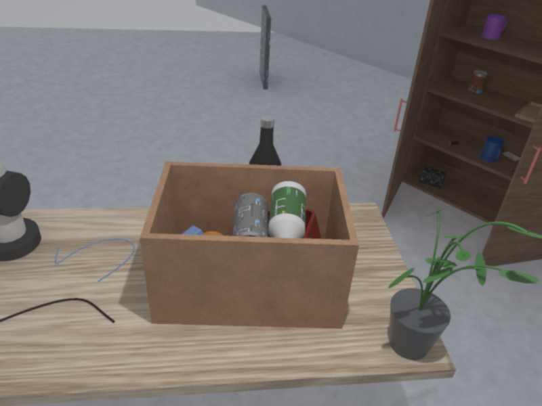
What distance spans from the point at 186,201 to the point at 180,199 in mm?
15

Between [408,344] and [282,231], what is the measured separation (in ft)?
1.019

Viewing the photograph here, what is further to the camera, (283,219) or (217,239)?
(283,219)

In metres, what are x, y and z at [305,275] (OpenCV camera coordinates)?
(0.063, 0.133, 0.883)

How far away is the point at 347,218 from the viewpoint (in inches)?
35.64

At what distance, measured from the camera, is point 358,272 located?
1.107m

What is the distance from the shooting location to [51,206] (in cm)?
251.6

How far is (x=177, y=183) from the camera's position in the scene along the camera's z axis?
1.058 m

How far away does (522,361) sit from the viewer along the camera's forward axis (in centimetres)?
186.1

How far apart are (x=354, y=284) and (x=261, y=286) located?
271 mm

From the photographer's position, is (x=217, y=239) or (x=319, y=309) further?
(x=319, y=309)

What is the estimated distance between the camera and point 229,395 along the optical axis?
1.681 meters

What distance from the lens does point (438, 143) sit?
2.659 metres

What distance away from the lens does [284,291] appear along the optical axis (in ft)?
2.977

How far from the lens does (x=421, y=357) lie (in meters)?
0.914

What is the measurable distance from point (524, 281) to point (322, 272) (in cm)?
32.5

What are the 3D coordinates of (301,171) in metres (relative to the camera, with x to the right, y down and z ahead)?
(0.065, -0.068, 1.043)

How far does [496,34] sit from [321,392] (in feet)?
6.005

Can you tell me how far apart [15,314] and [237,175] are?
522mm

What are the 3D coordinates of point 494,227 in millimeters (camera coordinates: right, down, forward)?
(992, 107, 2143)
